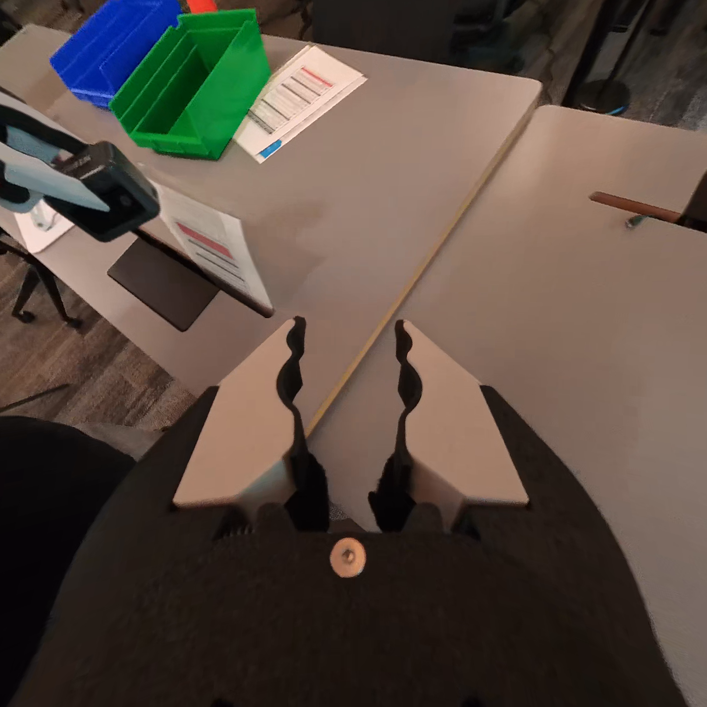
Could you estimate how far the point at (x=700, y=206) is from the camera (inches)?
about 16 in

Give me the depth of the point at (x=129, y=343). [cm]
about 156 cm

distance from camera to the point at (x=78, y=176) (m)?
about 0.26 m

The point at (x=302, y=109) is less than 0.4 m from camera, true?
nope

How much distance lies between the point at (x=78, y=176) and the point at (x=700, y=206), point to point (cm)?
about 75 cm

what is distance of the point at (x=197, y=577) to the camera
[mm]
about 47 mm

